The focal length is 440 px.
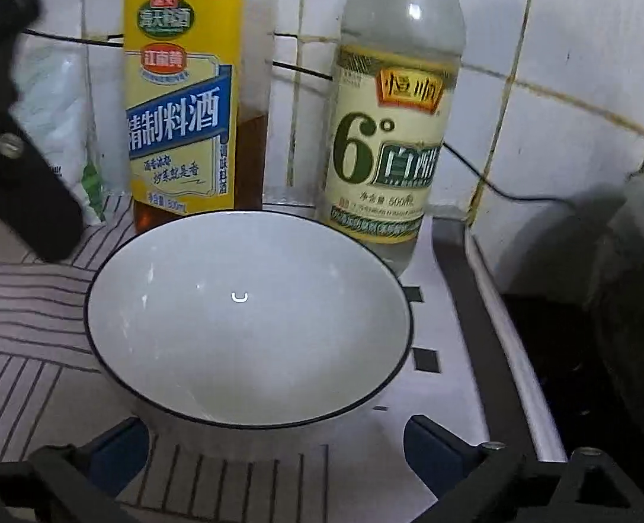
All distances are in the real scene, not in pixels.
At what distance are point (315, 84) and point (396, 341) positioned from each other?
207 millimetres

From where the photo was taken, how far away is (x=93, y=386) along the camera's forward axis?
0.175 metres

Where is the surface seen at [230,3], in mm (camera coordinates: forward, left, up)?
(180, 39, 125)

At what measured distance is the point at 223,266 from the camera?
0.640 ft

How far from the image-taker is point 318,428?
11.3 centimetres

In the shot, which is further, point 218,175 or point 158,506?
point 218,175

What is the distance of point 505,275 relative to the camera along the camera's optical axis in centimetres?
37.1

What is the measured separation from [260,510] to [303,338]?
0.075m

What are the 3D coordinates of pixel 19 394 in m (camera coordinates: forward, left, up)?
(0.161, 0.141, -0.059)

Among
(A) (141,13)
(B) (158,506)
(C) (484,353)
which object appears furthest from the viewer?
(C) (484,353)

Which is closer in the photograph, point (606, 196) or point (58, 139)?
point (58, 139)

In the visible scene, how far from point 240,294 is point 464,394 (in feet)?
0.403

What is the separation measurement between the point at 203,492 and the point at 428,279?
0.648 feet

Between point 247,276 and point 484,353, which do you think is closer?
point 247,276

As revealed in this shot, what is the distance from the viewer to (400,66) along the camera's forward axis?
196mm

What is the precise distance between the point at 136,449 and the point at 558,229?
0.373 m

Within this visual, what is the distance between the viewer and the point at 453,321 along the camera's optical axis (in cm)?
25.4

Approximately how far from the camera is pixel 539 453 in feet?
0.598

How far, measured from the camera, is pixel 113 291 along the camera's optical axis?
0.493ft

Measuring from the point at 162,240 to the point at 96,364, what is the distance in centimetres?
7.0

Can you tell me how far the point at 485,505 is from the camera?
0.209 feet

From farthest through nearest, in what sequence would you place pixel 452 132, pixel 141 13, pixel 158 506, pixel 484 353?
pixel 452 132 > pixel 484 353 > pixel 141 13 > pixel 158 506

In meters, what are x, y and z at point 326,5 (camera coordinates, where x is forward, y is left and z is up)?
(0.254, -0.008, 0.170)
